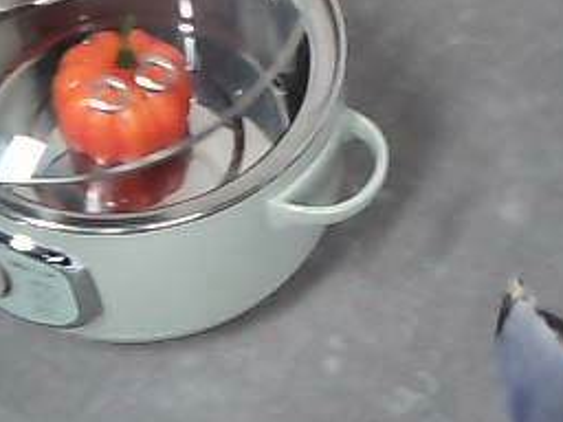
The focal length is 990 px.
To be horizontally centred in the photo, the pot near [159, 251] would need to move right.
In image terms, the vertical direction the pot near [159, 251] must move to reach the orange pumpkin is up.
the way the orange pumpkin has to move sideways to be horizontally centred in the shot: right.
